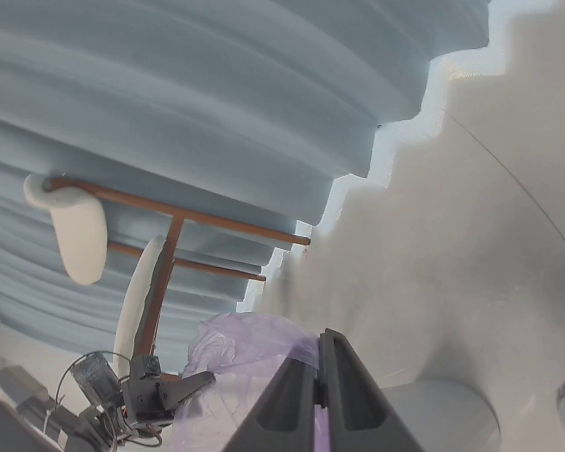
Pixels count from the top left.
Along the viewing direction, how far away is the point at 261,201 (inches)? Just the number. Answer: 22.6
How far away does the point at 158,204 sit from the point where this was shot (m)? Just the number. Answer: 0.548
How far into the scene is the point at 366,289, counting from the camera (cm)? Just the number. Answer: 45.6
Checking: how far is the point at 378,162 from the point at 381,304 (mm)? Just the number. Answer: 319
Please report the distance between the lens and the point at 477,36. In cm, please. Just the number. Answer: 25.5
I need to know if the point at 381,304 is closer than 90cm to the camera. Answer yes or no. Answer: yes
